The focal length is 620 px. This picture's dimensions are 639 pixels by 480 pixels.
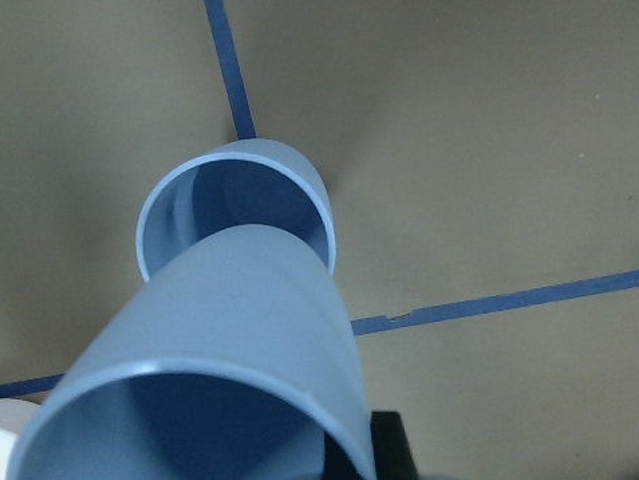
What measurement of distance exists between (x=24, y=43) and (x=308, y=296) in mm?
246

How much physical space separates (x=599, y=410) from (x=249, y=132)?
0.261 meters

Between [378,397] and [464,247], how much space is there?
0.106 meters

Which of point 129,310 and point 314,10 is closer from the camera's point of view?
point 129,310

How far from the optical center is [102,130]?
13.28 inches

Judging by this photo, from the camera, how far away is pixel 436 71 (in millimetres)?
317

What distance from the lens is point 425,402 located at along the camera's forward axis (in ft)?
1.237

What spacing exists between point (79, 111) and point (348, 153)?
0.147m

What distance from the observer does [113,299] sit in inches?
14.52

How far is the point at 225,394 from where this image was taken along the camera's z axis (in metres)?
0.207

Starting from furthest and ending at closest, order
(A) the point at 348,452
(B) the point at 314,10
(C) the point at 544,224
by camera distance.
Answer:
(C) the point at 544,224 > (B) the point at 314,10 > (A) the point at 348,452

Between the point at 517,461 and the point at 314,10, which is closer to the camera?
the point at 314,10

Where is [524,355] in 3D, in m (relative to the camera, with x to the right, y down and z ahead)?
(0.119, 0.067, 0.363)

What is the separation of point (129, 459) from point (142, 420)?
1.3 centimetres

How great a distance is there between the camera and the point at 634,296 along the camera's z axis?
34.8 cm

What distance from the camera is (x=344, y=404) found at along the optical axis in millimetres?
138

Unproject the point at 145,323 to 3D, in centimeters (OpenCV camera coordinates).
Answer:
(-3.9, 1.9, 13.9)

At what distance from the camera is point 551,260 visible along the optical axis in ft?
1.130

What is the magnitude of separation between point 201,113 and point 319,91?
64 mm

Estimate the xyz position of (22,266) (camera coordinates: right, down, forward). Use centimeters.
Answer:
(-17.5, 1.5, 36.6)

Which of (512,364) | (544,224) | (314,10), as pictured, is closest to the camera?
(314,10)

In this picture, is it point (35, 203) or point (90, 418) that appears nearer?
point (90, 418)

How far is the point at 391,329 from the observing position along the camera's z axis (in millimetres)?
364
